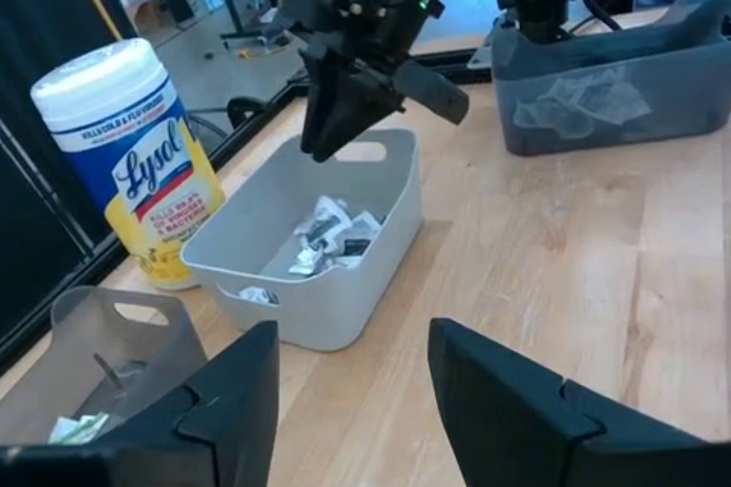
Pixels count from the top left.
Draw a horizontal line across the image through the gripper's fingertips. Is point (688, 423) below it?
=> yes
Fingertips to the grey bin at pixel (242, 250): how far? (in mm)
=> approx. 336 mm
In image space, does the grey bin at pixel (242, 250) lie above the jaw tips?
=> yes
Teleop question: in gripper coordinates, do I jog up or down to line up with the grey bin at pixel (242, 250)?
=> down
